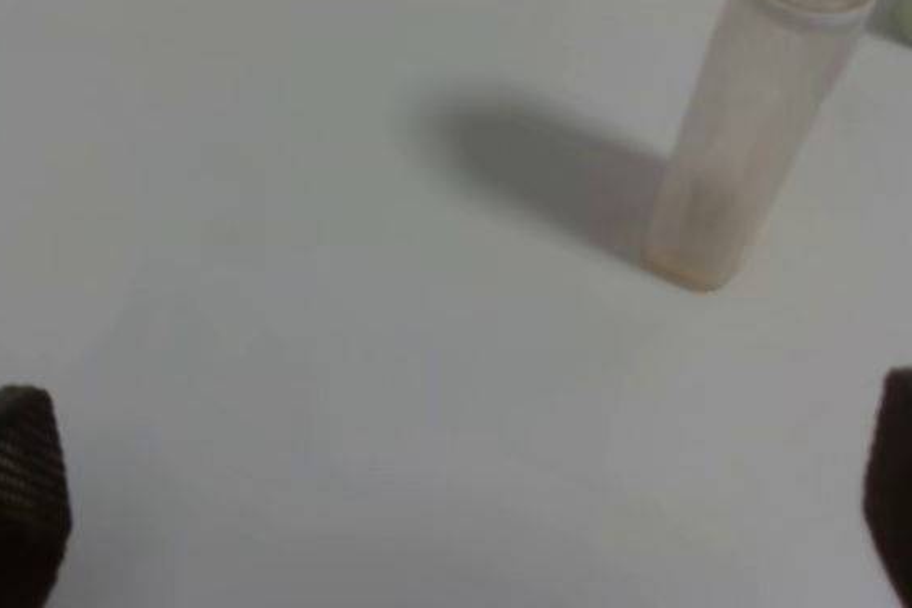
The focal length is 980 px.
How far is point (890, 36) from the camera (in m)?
0.465
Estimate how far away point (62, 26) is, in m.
0.473
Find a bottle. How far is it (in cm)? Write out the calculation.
Pixel: (743, 123)
Endpoints: (700, 68), (813, 120)
Size in pixels = √((813 − 700)² + (120 − 68)²) = 124 px
Real size ≈ 3.8 cm
Distance from the camera = focal length × real size ÷ size in pixels = 980 × 3.8 ÷ 124 = 30.0 cm
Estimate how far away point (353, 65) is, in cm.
45.4
